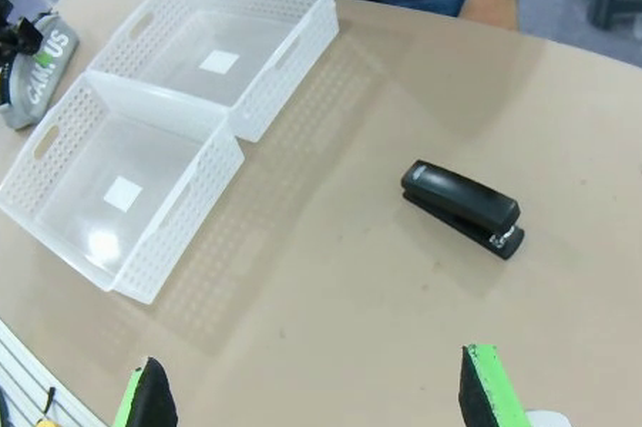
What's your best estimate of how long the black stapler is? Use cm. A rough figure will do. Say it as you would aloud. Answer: twelve centimetres
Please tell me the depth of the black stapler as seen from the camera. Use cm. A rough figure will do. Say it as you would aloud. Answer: forty-two centimetres
